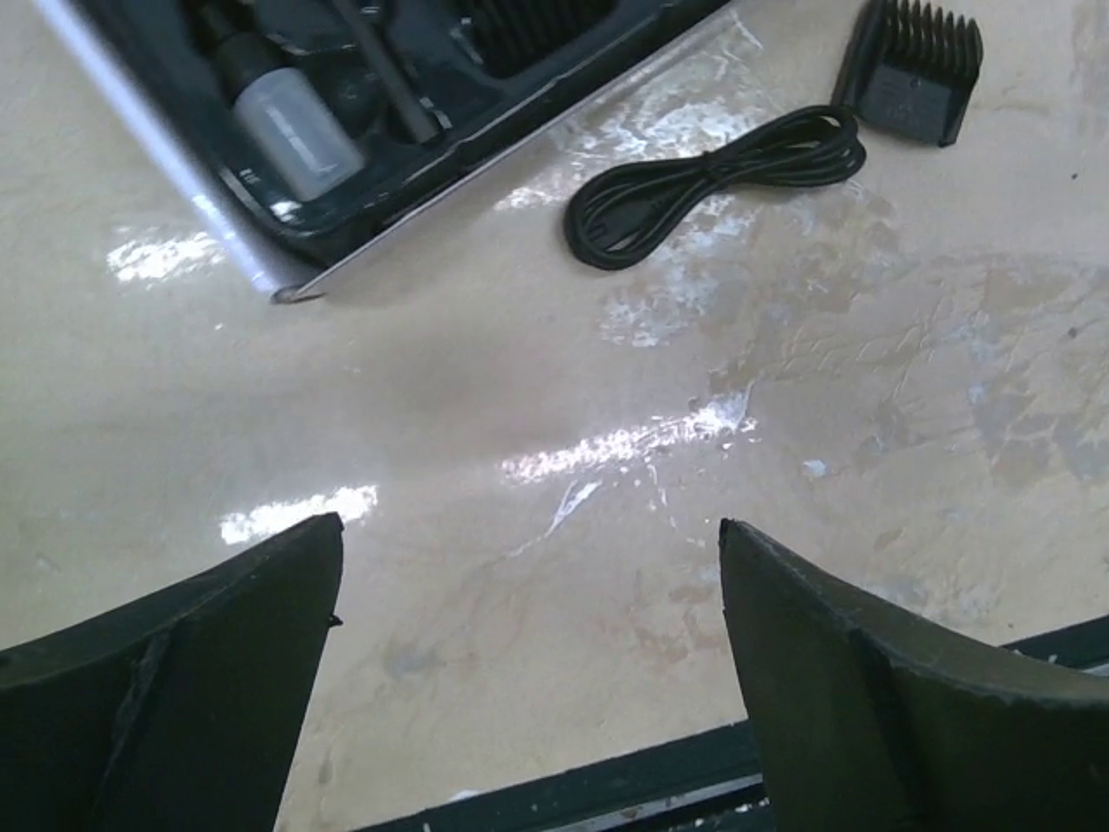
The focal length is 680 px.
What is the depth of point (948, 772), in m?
0.062
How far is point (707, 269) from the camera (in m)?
0.258
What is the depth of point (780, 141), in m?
0.238
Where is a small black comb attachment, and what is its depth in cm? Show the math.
Pixel: (910, 70)
Endpoints: (849, 46), (972, 89)
Size in the image = √((972 − 849)² + (89 − 46)²) = 130 px
True size ≈ 5.0 cm
Depth = focal length × true size ÷ size in the image = 680 × 5.0 ÷ 130 = 26.2 cm
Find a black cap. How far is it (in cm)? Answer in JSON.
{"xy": [245, 56], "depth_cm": 17.7}
